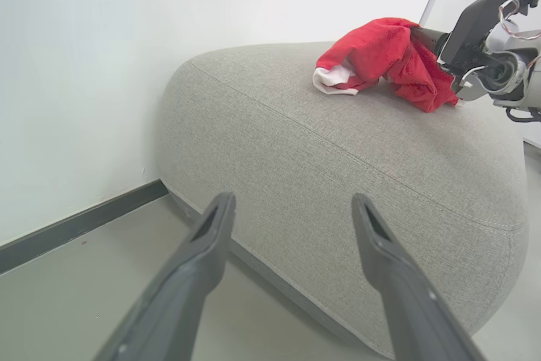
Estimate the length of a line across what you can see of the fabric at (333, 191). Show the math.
Physical size ≈ 51.5 cm
Endpoints: (157, 126), (523, 261)
Size in pixels = sqrt((523 - 157)^2 + (261 - 126)^2) = 390 px
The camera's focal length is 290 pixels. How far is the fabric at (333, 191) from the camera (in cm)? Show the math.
Distance = focal length * physical size / size in pixels = 290 * 51.5 / 390 = 38.3 cm
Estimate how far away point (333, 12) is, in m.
0.797
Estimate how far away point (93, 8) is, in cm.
35.8
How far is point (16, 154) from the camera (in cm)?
38.9
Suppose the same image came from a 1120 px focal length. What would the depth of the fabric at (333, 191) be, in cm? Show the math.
Distance = focal length * physical size / size in pixels = 1120 * 51.5 / 390 = 147.9 cm
